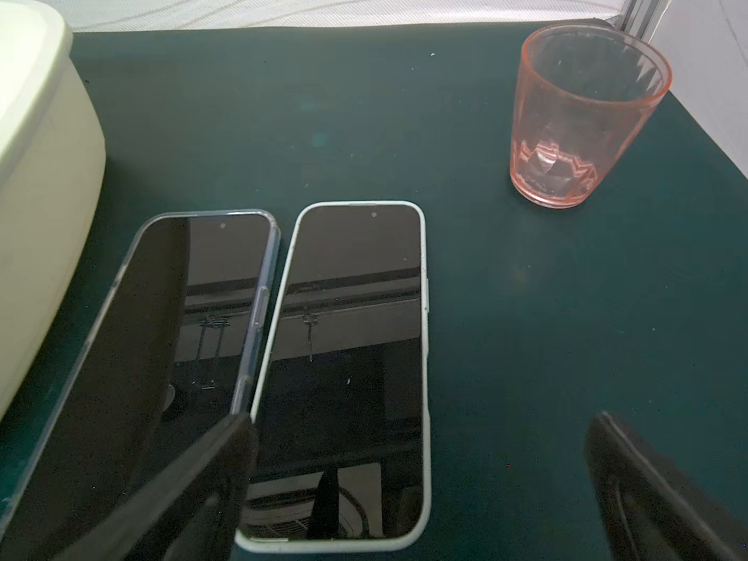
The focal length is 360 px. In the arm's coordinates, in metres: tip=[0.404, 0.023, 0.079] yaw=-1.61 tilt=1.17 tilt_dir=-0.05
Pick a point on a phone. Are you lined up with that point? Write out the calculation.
Phone: pixel (341, 478)
Spot straight below the gripper: (409, 481)
Error right in the picture ≈ -0.027 m
Error up in the picture ≈ 0.001 m
Picture right, in the arm's axes = (cos(yaw), sin(yaw)) = (cos(-1.61), sin(-1.61)) = (-0.039, -0.999)
Picture up, in the arm's axes = (-sin(yaw), cos(yaw)) = (0.999, -0.039)
Move = error right · picture right + error up · picture up = -0.027 · (-0.039, -0.999) + 0.001 · (0.999, -0.039) = (0.002, 0.027) m
Target = tip + move = (0.404, 0.023) + (0.002, 0.027) = (0.406, 0.050) m
Distance to move = √(0.002² + 0.027²) = 0.027 m
Lined up (within 0.02 m)? 0.027 ≥ 0.02, so no
